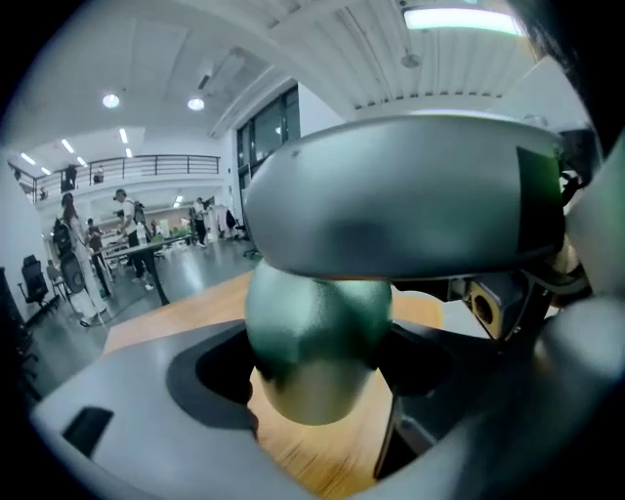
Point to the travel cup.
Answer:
[313,361]

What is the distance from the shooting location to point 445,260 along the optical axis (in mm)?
33

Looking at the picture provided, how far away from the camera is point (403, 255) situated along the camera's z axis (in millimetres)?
36

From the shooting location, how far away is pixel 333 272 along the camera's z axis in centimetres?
3.9
